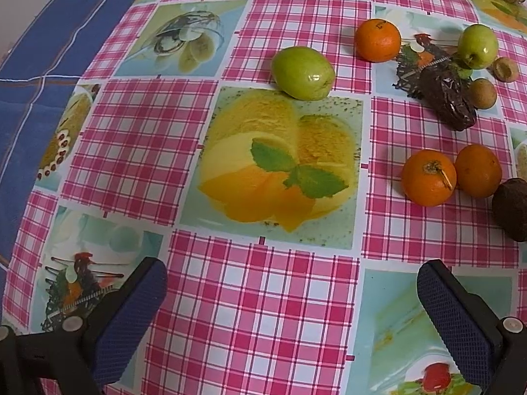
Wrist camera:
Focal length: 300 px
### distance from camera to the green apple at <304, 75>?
19.4 centimeters.

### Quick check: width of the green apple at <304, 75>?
4.6 centimeters.

